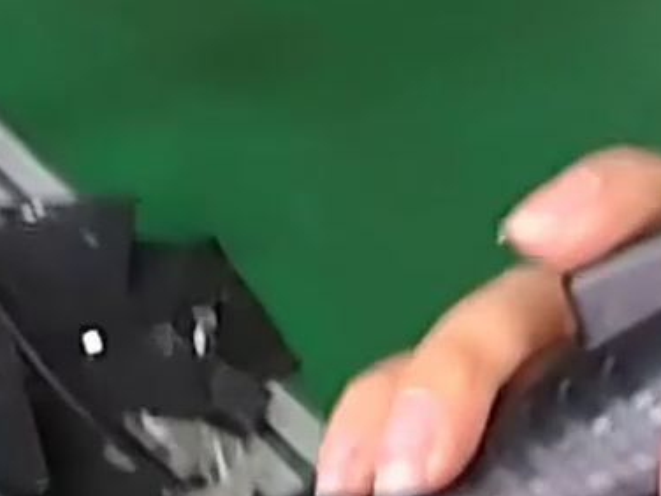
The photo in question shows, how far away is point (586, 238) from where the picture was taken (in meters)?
0.182

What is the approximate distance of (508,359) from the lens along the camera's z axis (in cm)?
19.5

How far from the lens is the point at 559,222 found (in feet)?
0.597

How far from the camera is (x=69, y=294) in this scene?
0.602 meters

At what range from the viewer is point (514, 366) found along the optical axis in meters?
0.194
